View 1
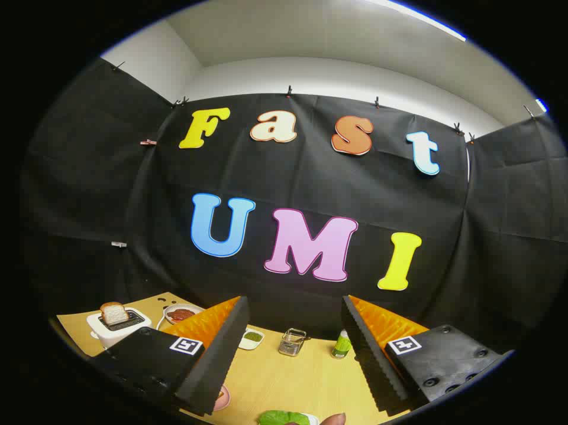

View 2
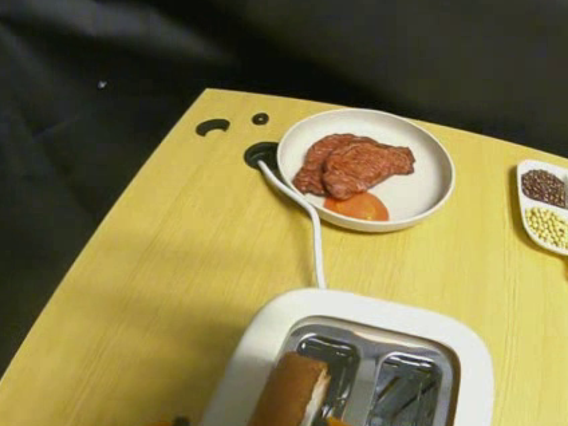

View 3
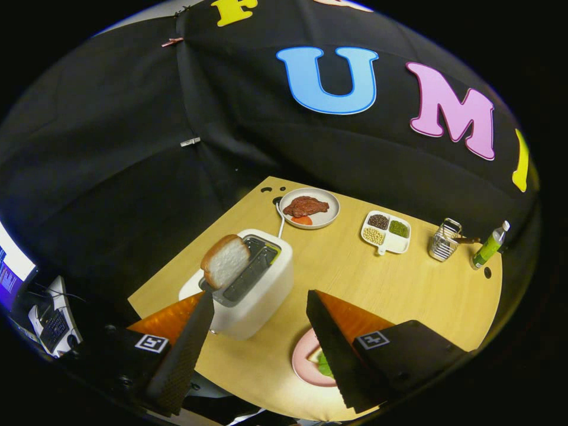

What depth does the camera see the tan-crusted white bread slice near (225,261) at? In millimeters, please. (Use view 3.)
267

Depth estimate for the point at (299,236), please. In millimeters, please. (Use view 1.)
763

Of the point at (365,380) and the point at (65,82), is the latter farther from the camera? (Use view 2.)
yes

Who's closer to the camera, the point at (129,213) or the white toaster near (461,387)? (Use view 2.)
white toaster near (461,387)

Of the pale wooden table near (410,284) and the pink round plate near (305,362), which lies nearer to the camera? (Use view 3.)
pink round plate

